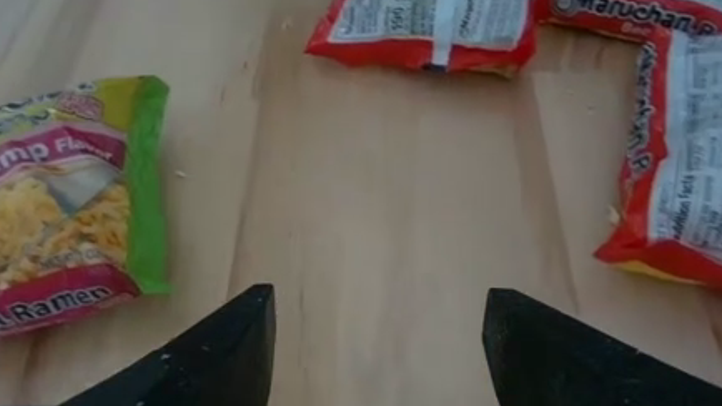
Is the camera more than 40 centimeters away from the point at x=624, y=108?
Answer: no
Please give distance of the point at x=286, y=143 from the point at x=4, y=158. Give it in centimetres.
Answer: 12.1 centimeters
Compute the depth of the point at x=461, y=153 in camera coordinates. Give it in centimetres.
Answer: 25.7 centimeters
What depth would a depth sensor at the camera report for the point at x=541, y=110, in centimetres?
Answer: 26.9 centimeters
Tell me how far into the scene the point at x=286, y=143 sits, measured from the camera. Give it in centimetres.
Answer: 26.5 centimeters
